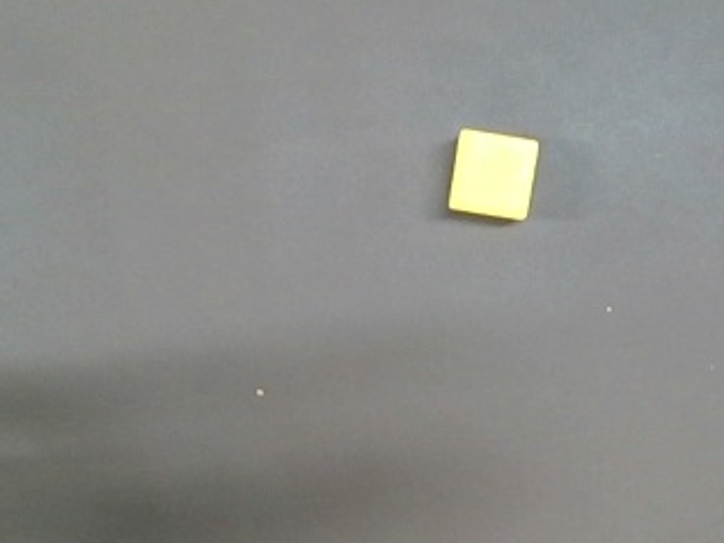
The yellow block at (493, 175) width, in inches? 2.0 inches.
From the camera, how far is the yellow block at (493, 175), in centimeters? 53.9 centimeters.
